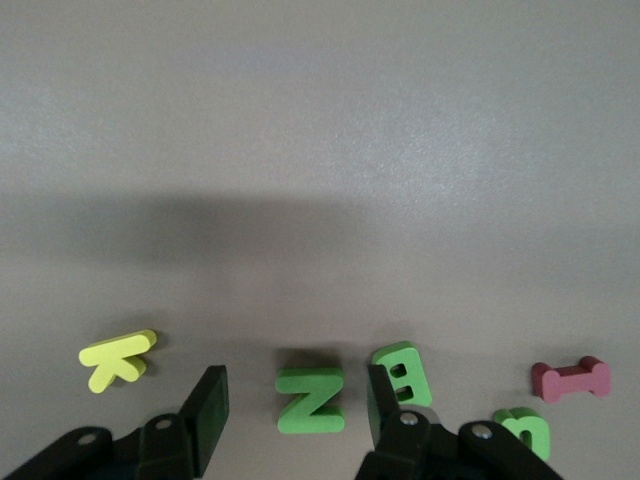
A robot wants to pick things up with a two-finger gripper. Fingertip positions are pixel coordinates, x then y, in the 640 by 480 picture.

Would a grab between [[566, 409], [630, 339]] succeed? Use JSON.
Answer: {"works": false, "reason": "slips"}

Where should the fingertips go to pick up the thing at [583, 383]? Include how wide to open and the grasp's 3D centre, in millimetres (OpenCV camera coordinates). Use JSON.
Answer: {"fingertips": [[542, 338], [576, 420]], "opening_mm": 46, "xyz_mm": [113, 66, 182]}

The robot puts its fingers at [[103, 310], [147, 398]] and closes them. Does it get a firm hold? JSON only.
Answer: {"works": true}

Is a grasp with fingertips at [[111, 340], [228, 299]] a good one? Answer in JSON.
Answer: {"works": false, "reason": "finger_hits_object"}

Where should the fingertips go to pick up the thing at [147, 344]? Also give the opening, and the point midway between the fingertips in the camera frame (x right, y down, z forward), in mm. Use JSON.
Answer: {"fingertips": [[110, 312], [140, 397]], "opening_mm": 43, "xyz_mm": [-92, 53, 179]}

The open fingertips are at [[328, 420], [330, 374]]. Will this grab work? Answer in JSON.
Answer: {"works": false, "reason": "too_narrow"}

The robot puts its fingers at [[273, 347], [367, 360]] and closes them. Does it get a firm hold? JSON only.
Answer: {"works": false, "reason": "slips"}

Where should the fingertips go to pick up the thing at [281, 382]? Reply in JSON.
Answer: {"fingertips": [[301, 452], [318, 340]]}

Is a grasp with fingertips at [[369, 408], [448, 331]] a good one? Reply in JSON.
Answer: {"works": true}

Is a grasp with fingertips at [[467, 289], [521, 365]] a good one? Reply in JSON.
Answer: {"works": false, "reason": "misses"}

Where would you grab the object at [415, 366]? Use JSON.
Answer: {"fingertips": [[374, 387], [444, 357]]}

